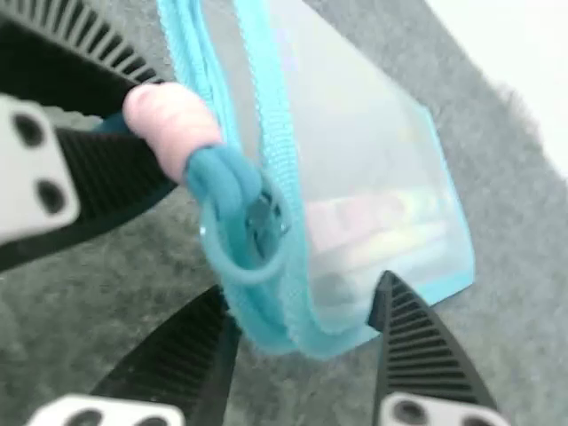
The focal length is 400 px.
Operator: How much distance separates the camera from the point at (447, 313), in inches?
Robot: 9.5 in
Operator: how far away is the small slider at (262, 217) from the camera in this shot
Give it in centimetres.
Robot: 9.5 cm
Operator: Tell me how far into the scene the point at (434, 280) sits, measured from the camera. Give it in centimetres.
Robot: 22.6 cm
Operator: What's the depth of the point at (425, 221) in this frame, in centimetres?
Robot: 24.0 cm
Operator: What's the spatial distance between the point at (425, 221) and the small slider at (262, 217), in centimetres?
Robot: 16.9 cm
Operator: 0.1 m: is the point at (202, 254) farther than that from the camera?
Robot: Yes
